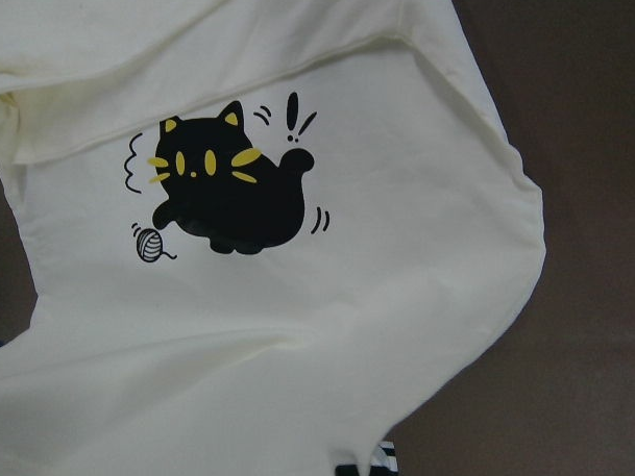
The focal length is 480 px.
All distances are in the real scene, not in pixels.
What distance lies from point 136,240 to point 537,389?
0.35 m

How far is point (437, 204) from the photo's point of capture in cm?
33.7

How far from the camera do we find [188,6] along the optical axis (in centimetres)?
37.6

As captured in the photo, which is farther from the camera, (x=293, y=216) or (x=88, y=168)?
(x=88, y=168)

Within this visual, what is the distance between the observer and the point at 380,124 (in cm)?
34.1

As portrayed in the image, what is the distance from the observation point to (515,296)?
12.86 inches

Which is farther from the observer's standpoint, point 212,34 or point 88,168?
point 88,168

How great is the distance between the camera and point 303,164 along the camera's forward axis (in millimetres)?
366

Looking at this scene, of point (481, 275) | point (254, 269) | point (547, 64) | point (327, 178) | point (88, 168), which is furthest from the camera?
point (88, 168)

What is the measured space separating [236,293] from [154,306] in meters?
0.09

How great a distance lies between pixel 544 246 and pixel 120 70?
14.24 inches

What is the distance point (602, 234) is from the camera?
0.996 ft

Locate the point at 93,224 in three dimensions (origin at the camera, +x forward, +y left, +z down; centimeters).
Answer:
(45.4, 21.0, -1.3)

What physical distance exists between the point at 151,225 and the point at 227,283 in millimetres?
88

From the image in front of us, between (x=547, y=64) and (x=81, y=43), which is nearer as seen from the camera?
(x=547, y=64)

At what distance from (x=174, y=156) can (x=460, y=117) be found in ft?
0.76

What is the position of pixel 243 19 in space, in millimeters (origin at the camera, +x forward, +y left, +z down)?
(362, 56, -165)

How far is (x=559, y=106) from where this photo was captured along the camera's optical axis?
0.982 ft

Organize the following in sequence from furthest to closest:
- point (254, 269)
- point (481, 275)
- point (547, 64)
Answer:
point (254, 269), point (481, 275), point (547, 64)

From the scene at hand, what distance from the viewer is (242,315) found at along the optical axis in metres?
0.41

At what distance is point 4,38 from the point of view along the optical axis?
1.474 ft

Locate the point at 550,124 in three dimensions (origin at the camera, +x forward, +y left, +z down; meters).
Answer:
(0.303, -0.147, -0.072)

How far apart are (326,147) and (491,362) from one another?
0.20m
